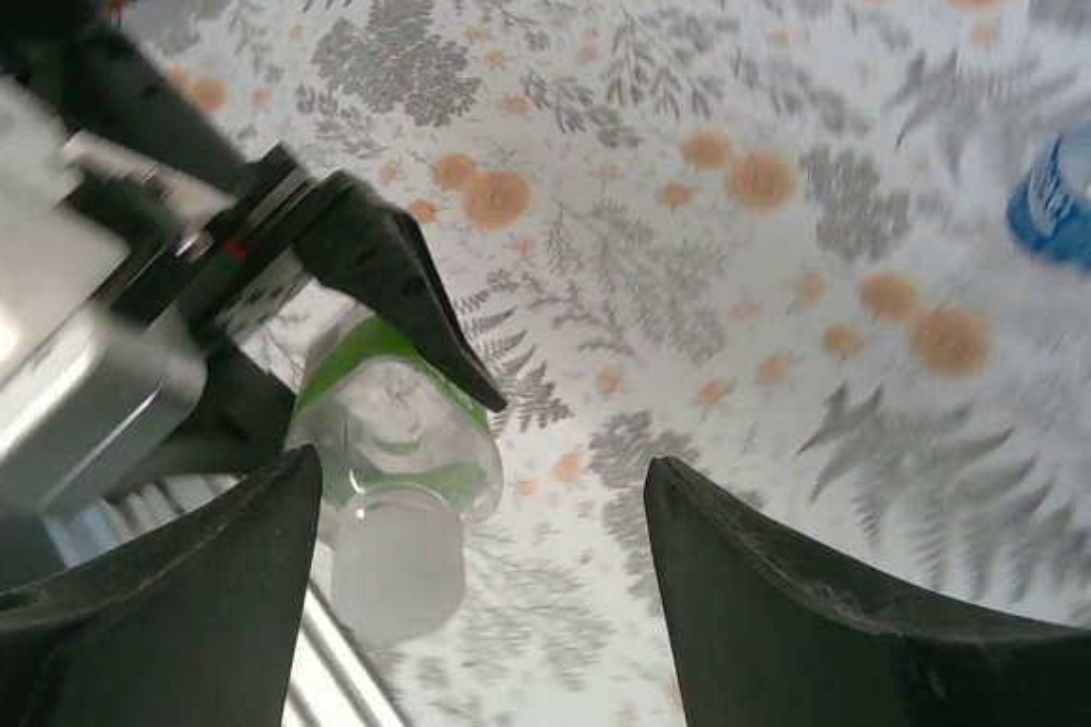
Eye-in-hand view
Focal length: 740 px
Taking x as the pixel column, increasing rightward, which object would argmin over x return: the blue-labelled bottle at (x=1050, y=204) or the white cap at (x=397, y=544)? The white cap
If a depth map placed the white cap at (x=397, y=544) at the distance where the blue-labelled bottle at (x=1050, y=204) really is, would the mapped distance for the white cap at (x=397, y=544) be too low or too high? Too high
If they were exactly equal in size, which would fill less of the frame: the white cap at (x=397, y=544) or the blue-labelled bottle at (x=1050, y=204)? The blue-labelled bottle
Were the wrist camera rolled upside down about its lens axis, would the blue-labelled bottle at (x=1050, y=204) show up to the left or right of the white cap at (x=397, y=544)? Left
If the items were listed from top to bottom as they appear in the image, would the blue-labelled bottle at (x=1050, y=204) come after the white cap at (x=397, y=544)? No
